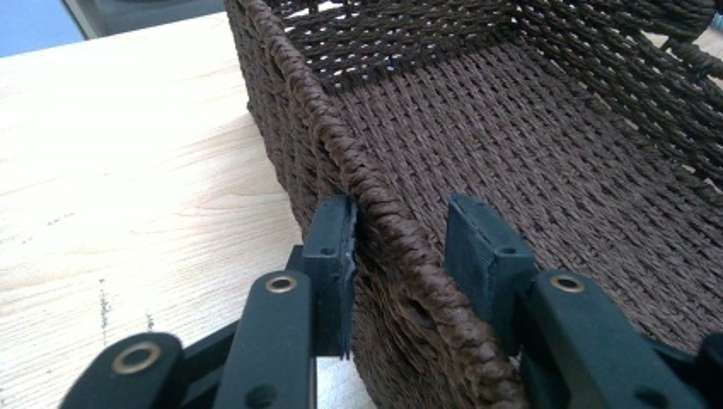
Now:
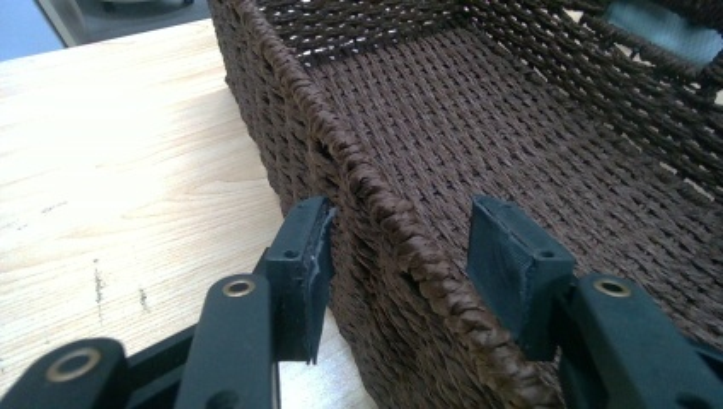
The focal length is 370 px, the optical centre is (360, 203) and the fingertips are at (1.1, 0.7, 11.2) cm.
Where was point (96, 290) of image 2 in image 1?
[101, 314]
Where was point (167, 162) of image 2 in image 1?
[179, 171]
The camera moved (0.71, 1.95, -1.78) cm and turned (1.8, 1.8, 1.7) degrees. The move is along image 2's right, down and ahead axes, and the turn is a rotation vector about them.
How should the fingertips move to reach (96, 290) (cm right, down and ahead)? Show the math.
Same point in image 1: (101, 314)
Lens distortion: small
With the camera's turn undone = (101, 314) rotated by (-1.8, -1.8, -1.7) degrees = (84, 338)
Shift in y = 338 - 290 = 48 px
Pixels from centre = 338 - 203 = 135 px
Depth = (focal length * move down - pixels from centre * move ahead) / shift = (370 * 1.95 - 135 * (-1.78)) / 48 = (721.5 - (-240.3)) / 48 = 961.8 / 48 = 20.0 cm
Right of the camera ≈ -14.4 cm
Down from the camera ≈ 4.8 cm
From the fingertips = (right, down, depth) - fingertips = (-14.4, 4.8, 20.0) - (1.1, 0.7, 11.2) = (-15.5, 4.1, 8.8) cm
Between the fingers? no
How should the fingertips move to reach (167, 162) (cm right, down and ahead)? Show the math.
Same point in image 1: (179, 171)
Lens distortion: small
With the camera's turn undone = (179, 171) rotated by (-1.8, -1.8, -1.7) degrees = (164, 188)
Shift in y = 188 - 162 = 26 px
Pixels from centre = 188 - 203 = -15 px
Depth = (focal length * move down - pixels from centre * move ahead) / shift = (370 * 1.95 - (-15) * (-1.78)) / 26 = (721.5 - 26.7) / 26 = 694.8 / 26 = 26.7 cm
Right of the camera = (x - centre x) * depth / focal length = (167 - 360) * 26.7 / 370 = -13.9 cm
Down from the camera = (y - centre y) * depth / focal length = (162 - 203) * 26.7 / 370 = -3.0 cm
From the fingertips = (right, down, depth) - fingertips = (-13.9, -3.0, 26.7) - (1.1, 0.7, 11.2) = (-15.0, -3.7, 15.5) cm
Between the fingers? no
